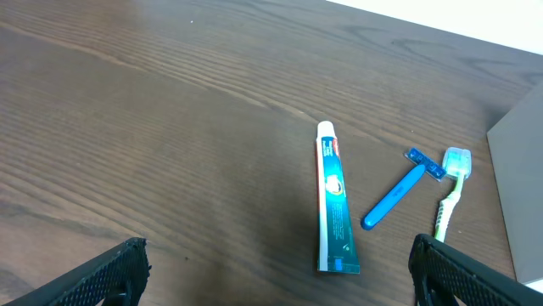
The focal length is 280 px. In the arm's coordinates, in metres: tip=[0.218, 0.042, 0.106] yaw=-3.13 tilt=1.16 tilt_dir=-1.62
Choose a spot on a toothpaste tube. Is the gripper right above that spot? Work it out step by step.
Toothpaste tube: at (333, 200)
Going straight down, the gripper lands: below the image
Error right in the image ≈ 0.066 m
Error up in the image ≈ 0.085 m
Image right, in the arm's axes = (cos(yaw), sin(yaw)) = (cos(-3.13), sin(-3.13)) = (-1.000, -0.012)
Image up, in the arm's axes = (-sin(yaw), cos(yaw)) = (0.012, -1.000)
Move = error right × image right + error up × image up = 0.066 × (-1.000, -0.012) + 0.085 × (0.012, -1.000) = (-0.065, -0.086) m
Target = tip + move = (0.218, 0.042) + (-0.065, -0.086) = (0.153, -0.044) m
Length of the move = √((-0.065)² + (-0.086)²) = 0.108 m
Lined up (within 0.02 m)? 0.108 ≥ 0.02, so no
